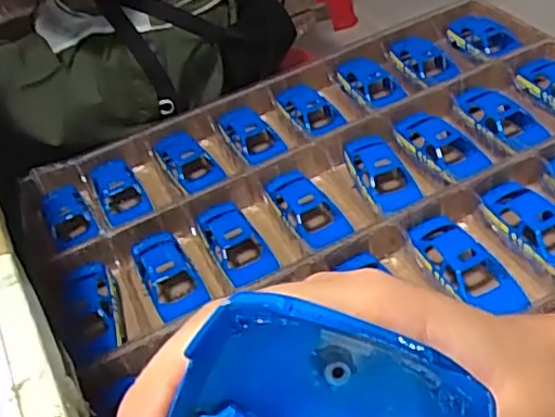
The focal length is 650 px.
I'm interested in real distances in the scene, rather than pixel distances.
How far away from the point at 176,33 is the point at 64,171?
23.0 centimetres

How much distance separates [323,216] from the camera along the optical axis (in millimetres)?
668

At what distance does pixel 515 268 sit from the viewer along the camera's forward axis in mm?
581

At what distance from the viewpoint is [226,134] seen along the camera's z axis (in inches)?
30.64

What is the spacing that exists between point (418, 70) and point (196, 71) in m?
0.29

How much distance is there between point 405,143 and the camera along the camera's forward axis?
68.9 centimetres

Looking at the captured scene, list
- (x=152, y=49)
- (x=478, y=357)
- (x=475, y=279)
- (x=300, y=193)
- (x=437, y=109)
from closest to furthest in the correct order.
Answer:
(x=478, y=357) → (x=475, y=279) → (x=300, y=193) → (x=437, y=109) → (x=152, y=49)

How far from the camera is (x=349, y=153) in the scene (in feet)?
2.28

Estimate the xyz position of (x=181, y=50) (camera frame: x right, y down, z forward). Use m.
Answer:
(-0.123, -0.203, 0.840)

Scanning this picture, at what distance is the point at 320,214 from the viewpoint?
26.24 inches

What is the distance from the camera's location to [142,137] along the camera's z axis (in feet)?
2.50

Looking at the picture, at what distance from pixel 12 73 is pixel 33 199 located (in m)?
0.23

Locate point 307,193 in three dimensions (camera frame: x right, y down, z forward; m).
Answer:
(0.030, -0.015, 0.649)

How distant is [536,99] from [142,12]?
0.48 m

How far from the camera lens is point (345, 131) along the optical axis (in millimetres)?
698

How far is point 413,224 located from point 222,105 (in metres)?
0.30

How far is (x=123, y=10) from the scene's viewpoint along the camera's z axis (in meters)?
0.80

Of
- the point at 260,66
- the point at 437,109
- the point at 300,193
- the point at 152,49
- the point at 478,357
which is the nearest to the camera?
the point at 478,357

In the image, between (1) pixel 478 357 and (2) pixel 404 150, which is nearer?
(1) pixel 478 357

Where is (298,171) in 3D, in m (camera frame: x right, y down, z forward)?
(0.023, -0.040, 0.688)

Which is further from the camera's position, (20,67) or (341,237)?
(20,67)

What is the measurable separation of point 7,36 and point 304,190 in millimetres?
588

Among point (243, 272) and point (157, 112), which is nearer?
point (243, 272)
